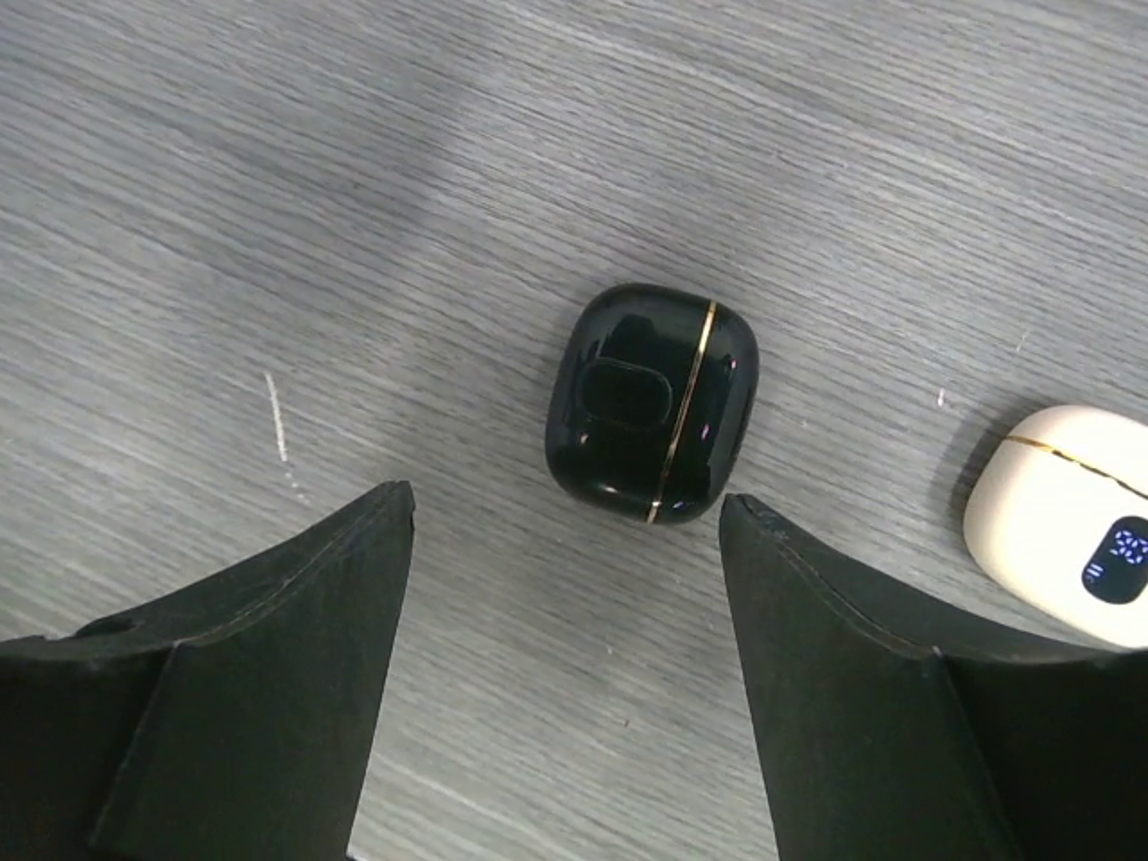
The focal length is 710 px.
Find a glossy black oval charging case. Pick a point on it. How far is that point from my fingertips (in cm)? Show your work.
Where the fingertips would meet: at (563, 514), depth ≈ 14.9 cm
Glossy black oval charging case: at (655, 386), depth ≈ 15.1 cm
Forward = object depth - fingertip depth = 15.1 - 14.9 = 0.2 cm
Right of the fingertips ≈ 2.0 cm
Down from the fingertips ≈ -2.7 cm
Distance = √(forward² + right² + down²) = √(0.2² + 2.0² + (-2.7)²) = 3.4 cm
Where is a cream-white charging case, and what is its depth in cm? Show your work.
Location: (1059, 503)
Edges: (1055, 408), (1055, 616)
Apparent span = 616 - 408 = 208 px
Physical span ≈ 4.4 cm
Depth = focal length × physical span / apparent span = 710 × 4.4 / 208 = 15.0 cm
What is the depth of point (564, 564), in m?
0.18
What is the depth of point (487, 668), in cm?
18.1
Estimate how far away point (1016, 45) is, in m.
0.16
